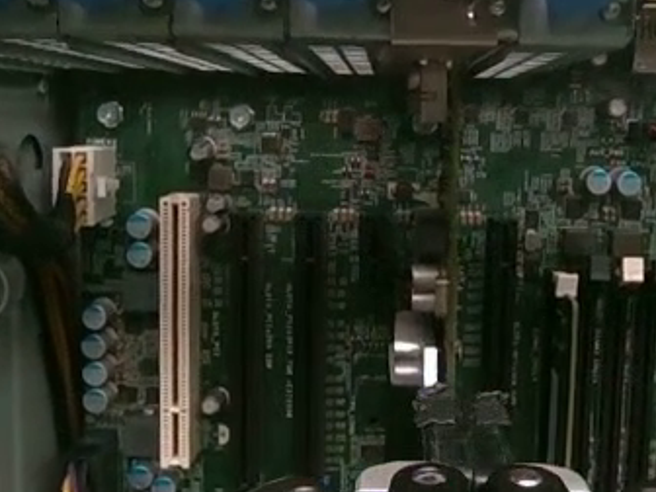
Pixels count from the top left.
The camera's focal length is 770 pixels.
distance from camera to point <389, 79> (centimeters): 24
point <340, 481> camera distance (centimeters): 26
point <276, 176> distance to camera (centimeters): 25
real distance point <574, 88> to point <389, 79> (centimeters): 6
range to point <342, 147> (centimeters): 25
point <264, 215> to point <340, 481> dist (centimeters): 9
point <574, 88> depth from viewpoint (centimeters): 24
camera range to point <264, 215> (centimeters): 25
